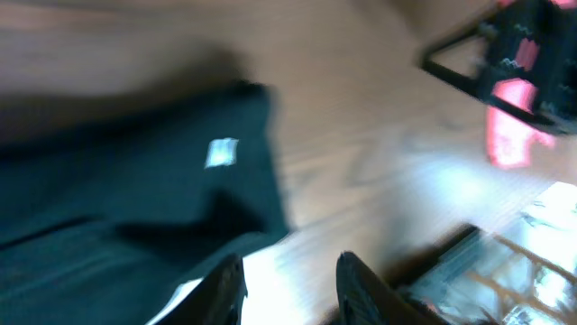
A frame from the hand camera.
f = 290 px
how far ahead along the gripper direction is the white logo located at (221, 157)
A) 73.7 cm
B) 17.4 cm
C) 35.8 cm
B
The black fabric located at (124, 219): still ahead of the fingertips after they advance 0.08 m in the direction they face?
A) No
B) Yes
B
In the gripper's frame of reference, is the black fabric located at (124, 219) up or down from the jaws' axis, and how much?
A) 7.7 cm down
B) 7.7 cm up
A
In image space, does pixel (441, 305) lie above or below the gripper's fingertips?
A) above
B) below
B
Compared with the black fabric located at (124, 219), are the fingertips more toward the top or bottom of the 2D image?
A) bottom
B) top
A
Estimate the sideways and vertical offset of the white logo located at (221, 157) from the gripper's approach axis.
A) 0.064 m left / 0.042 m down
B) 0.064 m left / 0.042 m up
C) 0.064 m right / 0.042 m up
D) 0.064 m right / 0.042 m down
A
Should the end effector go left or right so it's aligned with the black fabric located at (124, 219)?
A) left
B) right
A
